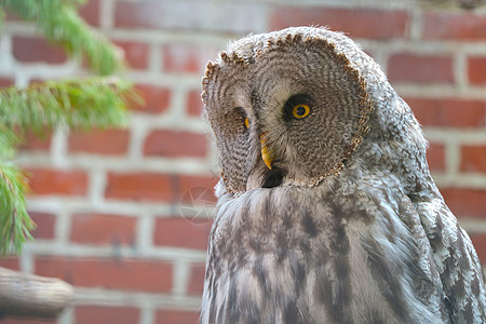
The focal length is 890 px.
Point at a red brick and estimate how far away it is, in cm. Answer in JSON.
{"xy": [109, 272], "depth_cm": 147.0}
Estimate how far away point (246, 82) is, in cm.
105.6
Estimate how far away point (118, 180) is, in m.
1.481
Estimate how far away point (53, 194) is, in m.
1.472
